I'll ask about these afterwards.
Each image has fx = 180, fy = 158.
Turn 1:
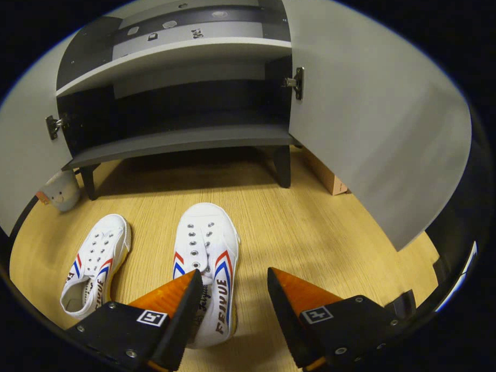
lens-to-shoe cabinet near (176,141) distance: 11 inches.
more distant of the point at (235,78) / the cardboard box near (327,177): The point at (235,78).
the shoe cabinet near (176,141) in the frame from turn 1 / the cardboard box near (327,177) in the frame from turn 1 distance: 13 inches.
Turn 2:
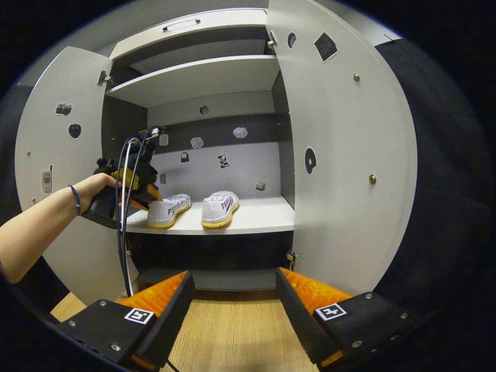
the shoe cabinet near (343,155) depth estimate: 6 inches.
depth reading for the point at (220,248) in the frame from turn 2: 24 inches.
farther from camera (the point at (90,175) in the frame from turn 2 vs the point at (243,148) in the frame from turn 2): The point at (243,148) in the frame from turn 2.
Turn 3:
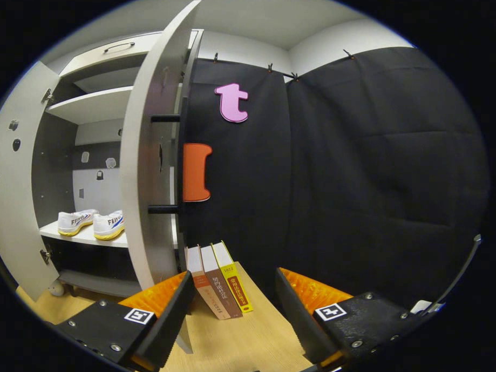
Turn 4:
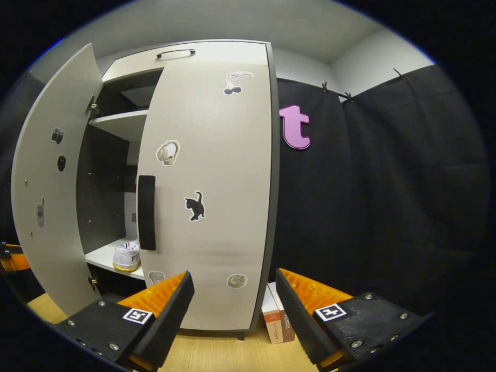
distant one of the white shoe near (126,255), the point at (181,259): The white shoe near (126,255).
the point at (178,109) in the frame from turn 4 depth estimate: 12 inches.
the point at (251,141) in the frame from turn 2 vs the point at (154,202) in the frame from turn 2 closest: The point at (154,202) in the frame from turn 2.
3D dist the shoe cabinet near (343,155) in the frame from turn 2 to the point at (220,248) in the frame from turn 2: 23 inches.
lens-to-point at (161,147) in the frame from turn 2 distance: 24 inches.
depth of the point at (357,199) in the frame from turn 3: 28 inches.
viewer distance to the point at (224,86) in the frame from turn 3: 36 inches.
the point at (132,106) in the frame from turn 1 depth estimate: 17 inches.
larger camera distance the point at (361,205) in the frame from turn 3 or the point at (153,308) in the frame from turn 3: The point at (361,205) in the frame from turn 3.
